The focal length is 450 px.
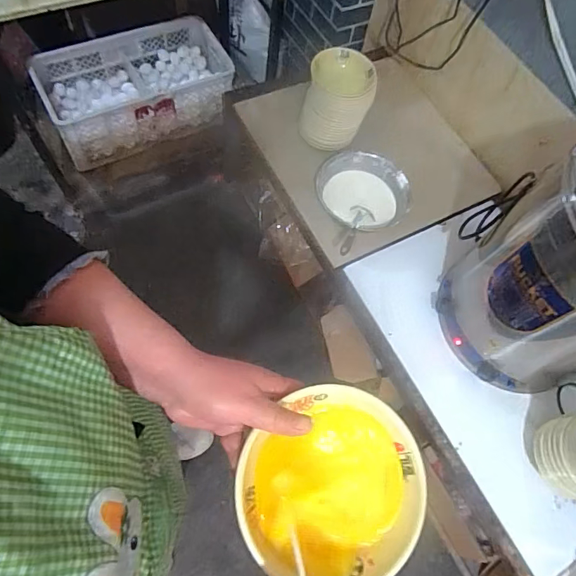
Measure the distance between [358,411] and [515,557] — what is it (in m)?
0.807

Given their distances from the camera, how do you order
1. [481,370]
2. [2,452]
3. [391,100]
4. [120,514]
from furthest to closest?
[391,100] > [481,370] > [120,514] > [2,452]

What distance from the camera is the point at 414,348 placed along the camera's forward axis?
1108 mm

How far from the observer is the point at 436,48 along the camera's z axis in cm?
128.2

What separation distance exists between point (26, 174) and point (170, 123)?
53.6 centimetres

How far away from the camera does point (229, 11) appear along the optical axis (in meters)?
1.703

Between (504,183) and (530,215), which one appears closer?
(530,215)

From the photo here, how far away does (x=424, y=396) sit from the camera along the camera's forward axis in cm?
104.6

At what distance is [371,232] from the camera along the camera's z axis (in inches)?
45.84

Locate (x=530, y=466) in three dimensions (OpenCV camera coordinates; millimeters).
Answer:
(547, 401, 1008)

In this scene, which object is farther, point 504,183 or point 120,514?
point 504,183

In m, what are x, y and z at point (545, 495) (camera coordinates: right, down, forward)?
(0.563, 0.453, 0.976)

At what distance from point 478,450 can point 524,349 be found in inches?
9.94

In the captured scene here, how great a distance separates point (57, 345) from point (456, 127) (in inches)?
55.07

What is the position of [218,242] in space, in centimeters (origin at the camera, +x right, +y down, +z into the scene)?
(-25.7, -17.1, 166.8)

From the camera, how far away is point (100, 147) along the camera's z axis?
159.9cm

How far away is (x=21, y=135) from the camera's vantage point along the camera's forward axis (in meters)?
1.546

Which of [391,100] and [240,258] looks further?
[240,258]

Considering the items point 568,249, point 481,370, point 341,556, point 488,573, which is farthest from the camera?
point 488,573

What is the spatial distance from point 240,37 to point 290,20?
0.224 metres

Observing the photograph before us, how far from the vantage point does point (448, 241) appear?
3.986ft

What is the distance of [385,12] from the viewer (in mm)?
1421

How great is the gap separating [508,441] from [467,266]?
41.7cm
